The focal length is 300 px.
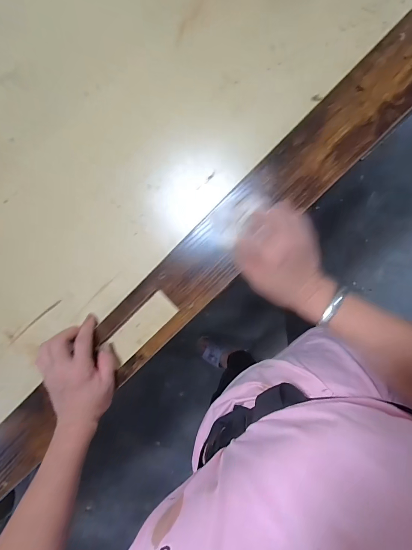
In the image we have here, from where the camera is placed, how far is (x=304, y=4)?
384 millimetres

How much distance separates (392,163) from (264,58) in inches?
37.19

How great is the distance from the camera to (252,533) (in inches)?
6.83

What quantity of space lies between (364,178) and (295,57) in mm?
873

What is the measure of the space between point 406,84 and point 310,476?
434mm

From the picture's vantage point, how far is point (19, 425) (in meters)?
0.487

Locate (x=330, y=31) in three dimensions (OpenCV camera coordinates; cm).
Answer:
(16.3, -30.8, 38.4)

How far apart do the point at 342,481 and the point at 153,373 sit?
1261 mm

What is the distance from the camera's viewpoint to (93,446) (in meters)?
1.259

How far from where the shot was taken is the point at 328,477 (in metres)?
0.169

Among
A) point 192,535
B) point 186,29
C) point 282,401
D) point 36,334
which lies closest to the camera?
point 192,535

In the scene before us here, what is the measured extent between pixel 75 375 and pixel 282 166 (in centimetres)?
38.3

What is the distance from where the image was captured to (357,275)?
1154 millimetres

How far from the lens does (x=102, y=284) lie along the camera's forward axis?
45.5 centimetres

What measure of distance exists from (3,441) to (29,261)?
285 mm

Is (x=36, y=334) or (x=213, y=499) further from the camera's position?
(x=36, y=334)

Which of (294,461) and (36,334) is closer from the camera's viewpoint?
(294,461)

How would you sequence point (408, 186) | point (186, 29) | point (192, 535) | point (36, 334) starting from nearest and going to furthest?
point (192, 535) < point (186, 29) < point (36, 334) < point (408, 186)

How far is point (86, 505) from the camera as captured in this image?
3.938 feet

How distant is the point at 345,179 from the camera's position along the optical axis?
43.89 inches

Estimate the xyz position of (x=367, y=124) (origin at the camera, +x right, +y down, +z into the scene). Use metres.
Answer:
(0.202, -0.184, 0.360)

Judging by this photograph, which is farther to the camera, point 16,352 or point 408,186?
point 408,186

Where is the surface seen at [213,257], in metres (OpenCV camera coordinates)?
(0.014, -0.020, 0.401)
